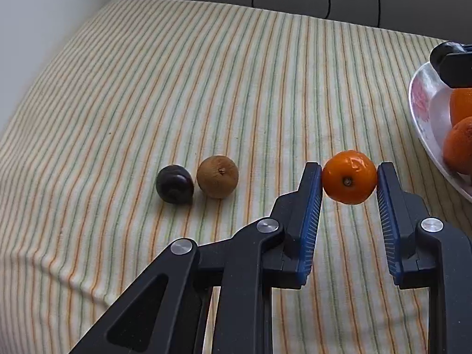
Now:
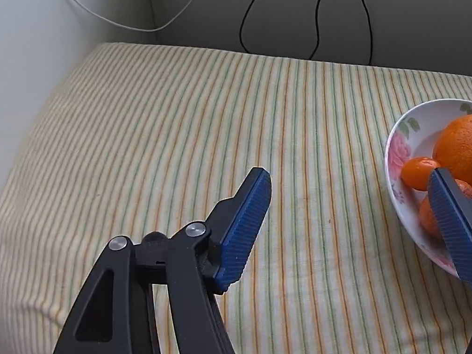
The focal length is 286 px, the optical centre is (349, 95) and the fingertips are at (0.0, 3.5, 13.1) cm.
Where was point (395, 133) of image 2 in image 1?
[414, 82]
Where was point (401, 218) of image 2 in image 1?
[429, 154]
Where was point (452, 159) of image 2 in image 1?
[470, 101]
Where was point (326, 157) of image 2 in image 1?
[348, 100]
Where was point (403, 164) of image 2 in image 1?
[423, 106]
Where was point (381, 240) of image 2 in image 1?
[403, 178]
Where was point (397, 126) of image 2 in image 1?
[415, 78]
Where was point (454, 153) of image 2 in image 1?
out of view
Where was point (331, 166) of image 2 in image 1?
[353, 109]
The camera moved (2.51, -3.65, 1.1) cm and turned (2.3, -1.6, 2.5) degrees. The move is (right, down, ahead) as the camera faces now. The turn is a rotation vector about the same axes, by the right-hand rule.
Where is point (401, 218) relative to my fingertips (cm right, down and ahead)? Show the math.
In image 1: (429, 154)
Lens distortion: too large to triangulate
Depth ~ 16.5 cm
Right of the camera ~ 3.2 cm
Down from the camera ~ 7.7 cm
Offset = (right, down, depth) - fingertips = (3.2, 7.7, 16.5) - (0.0, 3.5, 13.1) = (3.2, 4.2, 3.4) cm
Between the fingers? no
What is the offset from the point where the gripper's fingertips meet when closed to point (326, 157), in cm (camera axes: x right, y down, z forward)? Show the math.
In image 1: (348, 100)
Lens distortion: small
Corrected for the turn = (348, 100) rotated by (-2.3, 1.6, -2.5) degrees = (356, 111)
Disparity in y = 111 - 157 = -46 px
Pixels from centre = 111 - 95 = 16 px
Depth = (focal length * move down - pixels from centre * move ahead) / disparity = (286 * (-3.65) - 16 * 1.1) / (-46) = (-1043.9 - 17.6) / (-46) = -1061.5 / (-46) = 23.1 cm
Right of the camera = (x - centre x) * depth / focal length = (326 - 349) * 23.1 / 286 = -1.9 cm
Down from the camera = (y - centre y) * depth / focal length = (157 - 95) * 23.1 / 286 = 5.0 cm
Offset = (right, down, depth) - fingertips = (-1.9, 5.0, 23.1) - (0.0, 3.5, 13.1) = (-1.9, 1.5, 10.0) cm
Between the fingers? no
